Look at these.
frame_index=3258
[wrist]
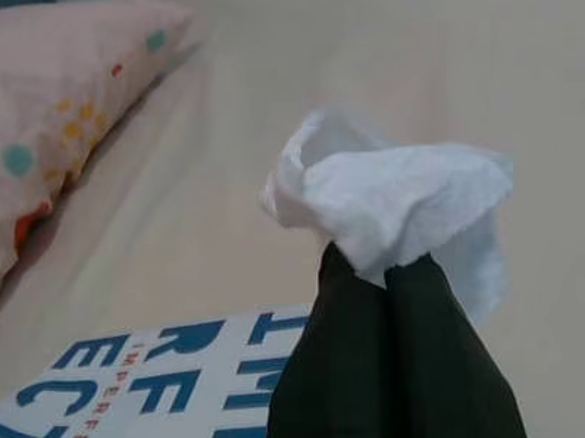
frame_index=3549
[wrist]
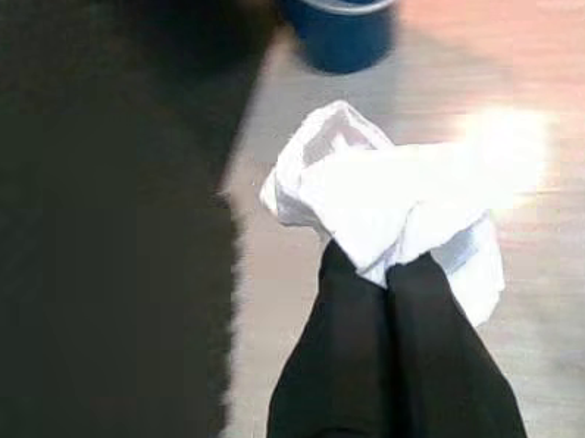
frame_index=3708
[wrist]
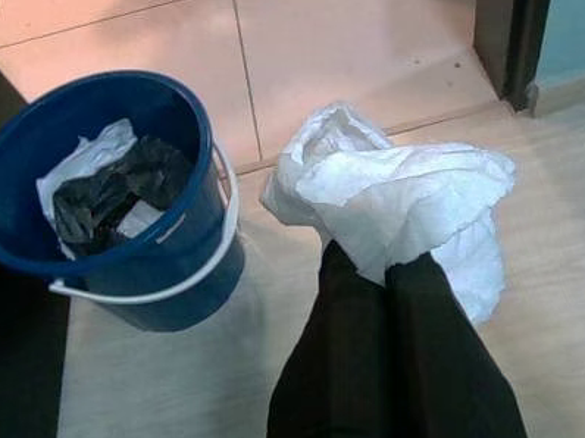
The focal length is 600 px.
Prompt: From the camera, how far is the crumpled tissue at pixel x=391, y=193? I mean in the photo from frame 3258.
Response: Approx. 90 mm.

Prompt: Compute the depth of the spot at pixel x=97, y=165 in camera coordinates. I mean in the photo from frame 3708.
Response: Approx. 781 mm.

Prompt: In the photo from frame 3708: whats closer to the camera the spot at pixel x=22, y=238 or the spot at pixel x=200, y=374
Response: The spot at pixel x=22, y=238.

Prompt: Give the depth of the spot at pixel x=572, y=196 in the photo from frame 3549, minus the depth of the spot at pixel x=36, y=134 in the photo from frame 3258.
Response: 428 mm.

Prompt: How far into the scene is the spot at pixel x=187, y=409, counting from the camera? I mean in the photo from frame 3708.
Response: Approx. 825 mm.

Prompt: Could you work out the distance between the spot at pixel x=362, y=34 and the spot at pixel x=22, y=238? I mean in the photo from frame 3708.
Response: Approx. 706 mm.

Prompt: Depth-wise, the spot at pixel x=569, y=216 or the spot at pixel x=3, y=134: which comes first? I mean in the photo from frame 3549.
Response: The spot at pixel x=3, y=134.

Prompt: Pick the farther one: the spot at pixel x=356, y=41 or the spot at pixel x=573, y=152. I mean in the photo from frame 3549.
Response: The spot at pixel x=356, y=41.

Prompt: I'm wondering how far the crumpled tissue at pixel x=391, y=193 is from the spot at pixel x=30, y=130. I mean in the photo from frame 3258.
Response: Approx. 446 mm.

